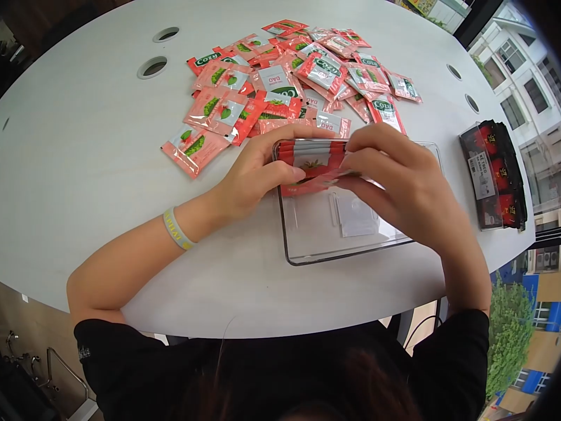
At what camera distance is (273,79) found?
0.884ft

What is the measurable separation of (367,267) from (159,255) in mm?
237

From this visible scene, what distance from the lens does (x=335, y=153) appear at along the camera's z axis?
0.191 meters

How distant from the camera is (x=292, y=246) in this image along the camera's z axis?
24.5 cm

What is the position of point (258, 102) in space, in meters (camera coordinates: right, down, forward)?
(-0.028, -0.147, 0.267)

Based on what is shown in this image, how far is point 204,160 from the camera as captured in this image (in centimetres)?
24.8

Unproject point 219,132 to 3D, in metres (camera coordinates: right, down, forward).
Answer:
(-0.077, -0.102, 0.259)

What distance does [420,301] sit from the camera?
25.3 cm

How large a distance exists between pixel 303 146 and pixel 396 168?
3.50 inches

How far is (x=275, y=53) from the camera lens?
29.5cm

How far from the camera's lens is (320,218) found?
258 millimetres

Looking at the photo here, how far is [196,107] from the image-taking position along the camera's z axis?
0.266 meters

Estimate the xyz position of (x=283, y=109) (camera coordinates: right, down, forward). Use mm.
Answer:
(6, -137, 271)

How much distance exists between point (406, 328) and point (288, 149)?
0.562 meters

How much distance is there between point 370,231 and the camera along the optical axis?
262 millimetres
